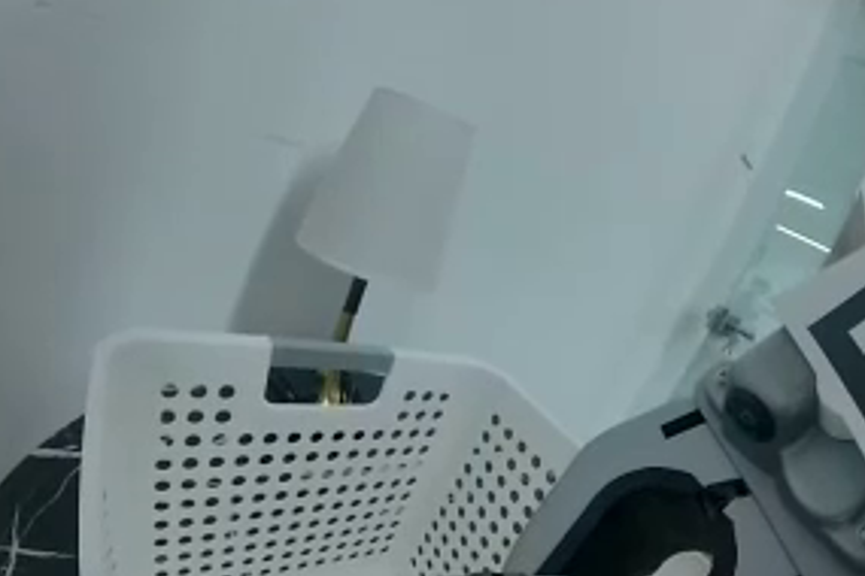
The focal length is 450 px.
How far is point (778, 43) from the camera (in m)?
0.884
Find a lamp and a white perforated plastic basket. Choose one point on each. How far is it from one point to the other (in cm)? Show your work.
Lamp: at (386, 198), depth ≈ 41.1 cm
White perforated plastic basket: at (232, 510), depth ≈ 25.9 cm
Difference across the image ≈ 25.4 cm
Depth difference = 41.1 - 25.9 = 15.2 cm
Distance = √(difference across the image² + depth difference²) = √(25.4² + 15.2²) = 29.6 cm
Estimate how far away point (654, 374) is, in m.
1.260
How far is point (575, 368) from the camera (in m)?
1.030
